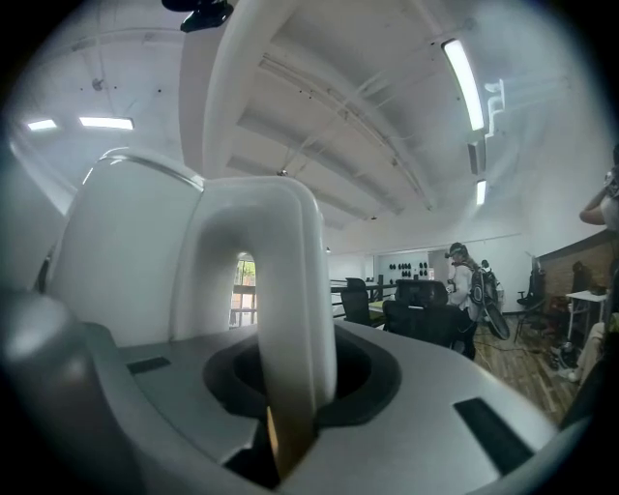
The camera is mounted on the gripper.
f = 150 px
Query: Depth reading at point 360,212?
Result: Around 5.51 metres.
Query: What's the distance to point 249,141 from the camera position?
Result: 2.55 metres from the camera.
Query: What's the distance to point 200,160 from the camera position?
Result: 1.16 metres from the camera.
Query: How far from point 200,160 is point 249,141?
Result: Best guess: 1.91 metres.
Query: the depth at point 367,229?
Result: Estimated at 5.73 metres.
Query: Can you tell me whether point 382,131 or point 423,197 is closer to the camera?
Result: That would be point 382,131.
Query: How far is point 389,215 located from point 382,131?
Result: About 3.73 metres, straight-line.
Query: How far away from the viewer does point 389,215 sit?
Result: About 5.11 metres from the camera.
